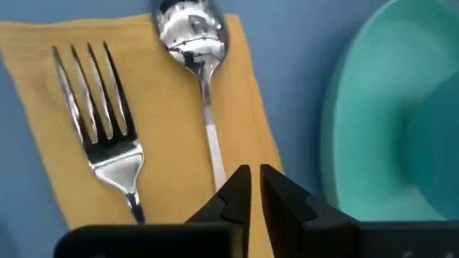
Suppose the fork @ (113, 148) is pushed on its left side, camera view. Does it slide toward the spoon @ (191, 36)?

yes

Which direction, right or left in the image, do you nudge the spoon @ (191, 36) to move it nearer the fork @ (113, 148)?

left

